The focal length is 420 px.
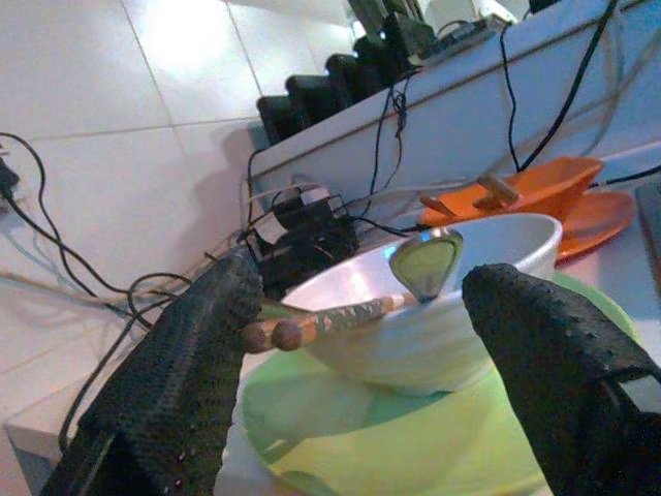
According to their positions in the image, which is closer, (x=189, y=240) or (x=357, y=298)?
(x=357, y=298)

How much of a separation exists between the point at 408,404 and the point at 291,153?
653 mm

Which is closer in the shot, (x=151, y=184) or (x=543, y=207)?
(x=543, y=207)

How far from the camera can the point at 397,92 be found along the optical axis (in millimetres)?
626

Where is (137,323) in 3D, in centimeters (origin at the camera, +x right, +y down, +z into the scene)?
(-30.4, 11.7, 64.3)

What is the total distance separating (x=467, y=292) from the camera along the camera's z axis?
4.48 inches

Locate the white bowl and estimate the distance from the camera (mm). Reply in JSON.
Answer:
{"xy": [444, 311], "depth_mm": 162}

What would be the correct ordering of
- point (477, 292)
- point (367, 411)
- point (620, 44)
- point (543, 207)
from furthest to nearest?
1. point (620, 44)
2. point (543, 207)
3. point (367, 411)
4. point (477, 292)

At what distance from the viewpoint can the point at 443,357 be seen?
181 mm

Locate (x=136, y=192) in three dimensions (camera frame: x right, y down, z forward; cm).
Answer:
(-33.0, -9.4, 69.4)

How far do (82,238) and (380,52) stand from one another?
55.7 centimetres

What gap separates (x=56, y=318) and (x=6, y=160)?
0.702 ft

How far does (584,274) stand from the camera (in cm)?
31.0

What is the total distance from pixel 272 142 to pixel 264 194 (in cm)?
11.9

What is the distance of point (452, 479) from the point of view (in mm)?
157

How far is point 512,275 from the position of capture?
91mm

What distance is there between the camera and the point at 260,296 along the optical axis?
10.8cm

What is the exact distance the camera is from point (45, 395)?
54.3cm
